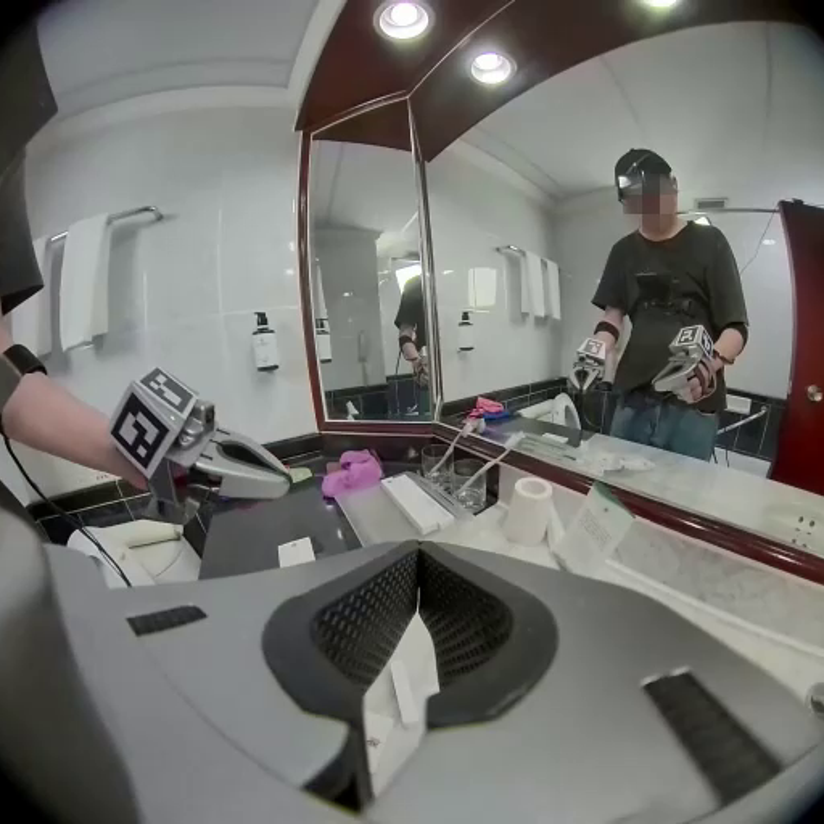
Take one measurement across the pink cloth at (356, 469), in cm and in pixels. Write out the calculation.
Actual size ~ 15.0 cm
Edge pixels: (324, 478), (378, 463)
Size in pixels = sqrt((378 - 324)**2 + (478 - 463)**2) = 56 px
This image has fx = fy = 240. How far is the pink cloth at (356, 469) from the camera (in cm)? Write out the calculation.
Distance from the camera = focal length * actual size / size in pixels = 240 * 15.0 / 56 = 64.3 cm
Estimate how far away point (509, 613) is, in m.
0.061
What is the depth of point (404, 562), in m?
0.099
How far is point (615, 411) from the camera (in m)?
0.787
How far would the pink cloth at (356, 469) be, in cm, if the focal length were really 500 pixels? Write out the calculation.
Distance from the camera = focal length * actual size / size in pixels = 500 * 15.0 / 56 = 133.9 cm
